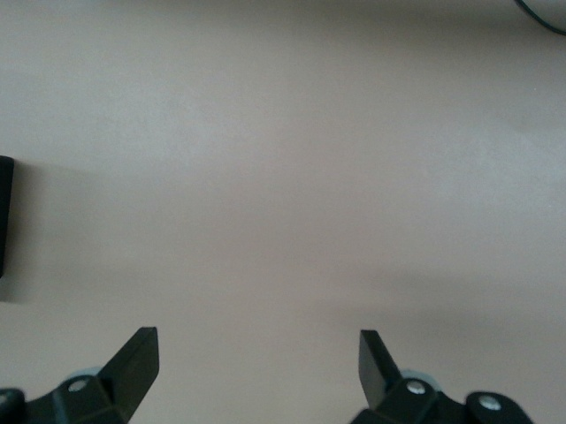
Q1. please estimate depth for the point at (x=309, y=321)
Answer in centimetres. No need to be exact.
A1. Approximately 59cm

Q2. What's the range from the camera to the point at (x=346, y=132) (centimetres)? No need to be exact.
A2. Approximately 56cm

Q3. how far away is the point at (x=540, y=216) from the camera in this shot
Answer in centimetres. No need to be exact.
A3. Approximately 56cm

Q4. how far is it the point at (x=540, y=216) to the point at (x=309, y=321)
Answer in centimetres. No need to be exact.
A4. Approximately 42cm

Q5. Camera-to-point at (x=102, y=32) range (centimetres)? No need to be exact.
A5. Approximately 56cm

